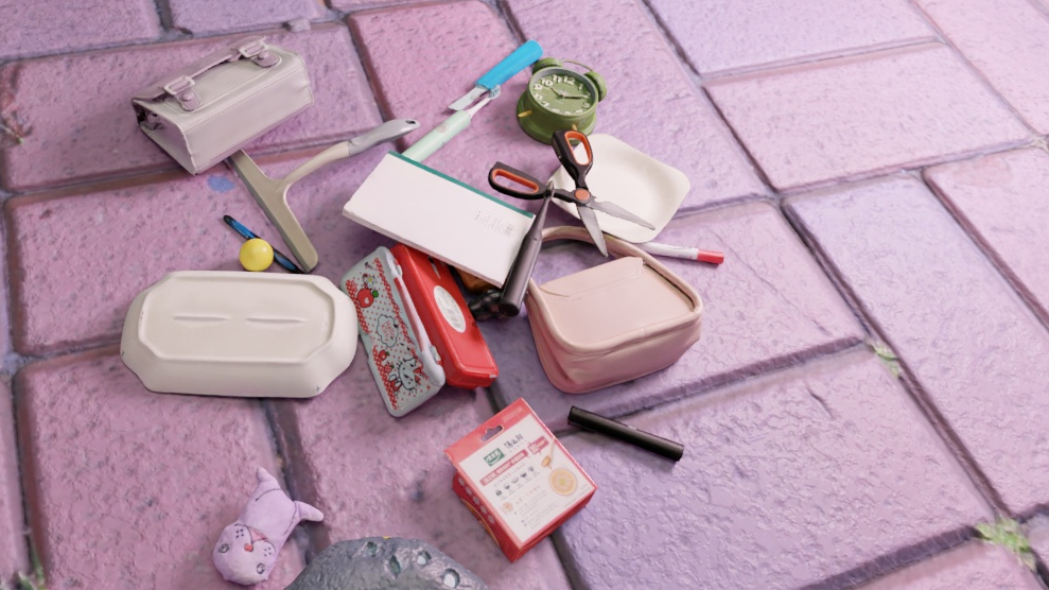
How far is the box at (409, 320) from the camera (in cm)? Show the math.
Edge pixels: (381, 246), (436, 393)
Physical size across the view ~ 18.4 cm
Size in the image = sqrt((436 - 381)**2 + (393 - 246)**2) = 157 px
Focal length ~ 970 px
Distance from the camera = focal length * physical size / size in the image = 970 * 18.4 / 157 = 113.7 cm
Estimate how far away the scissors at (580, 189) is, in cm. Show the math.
Edge pixels: (489, 172), (654, 227)
Physical size across the view ~ 22.6 cm
Size in the image = sqrt((654 - 489)**2 + (227 - 172)**2) = 174 px
Distance from the camera = focal length * physical size / size in the image = 970 * 22.6 / 174 = 126.0 cm
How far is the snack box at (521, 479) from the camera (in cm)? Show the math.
Edge pixels: (479, 424), (559, 525)
Physical size across the view ~ 13.6 cm
Size in the image = sqrt((559 - 479)**2 + (525 - 424)**2) = 129 px
Distance from the camera = focal length * physical size / size in the image = 970 * 13.6 / 129 = 102.3 cm
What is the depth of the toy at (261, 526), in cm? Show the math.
Edge pixels: (288, 496), (225, 580)
Physical size across the view ~ 10.3 cm
Size in the image = sqrt((288 - 225)**2 + (580 - 496)**2) = 105 px
Distance from the camera = focal length * physical size / size in the image = 970 * 10.3 / 105 = 95.2 cm
